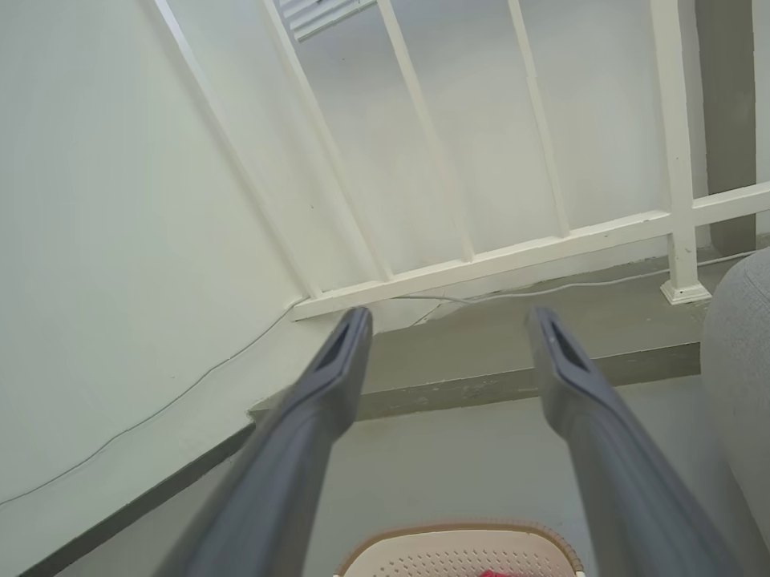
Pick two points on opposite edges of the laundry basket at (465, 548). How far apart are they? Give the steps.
Actual span ≈ 24.9 cm
Edges: (357, 548), (572, 548)
Span in pixels = 572 - 357 = 215 px
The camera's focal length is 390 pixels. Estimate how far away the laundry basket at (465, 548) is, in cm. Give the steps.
Depth = focal length × actual span / span in pixels = 390 × 24.9 / 215 = 45.2 cm
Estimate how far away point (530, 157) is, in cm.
93.1
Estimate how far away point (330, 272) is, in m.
0.997
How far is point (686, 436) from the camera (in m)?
0.590
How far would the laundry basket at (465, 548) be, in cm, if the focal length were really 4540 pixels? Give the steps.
Depth = focal length × actual span / span in pixels = 4540 × 24.9 / 215 = 525.8 cm
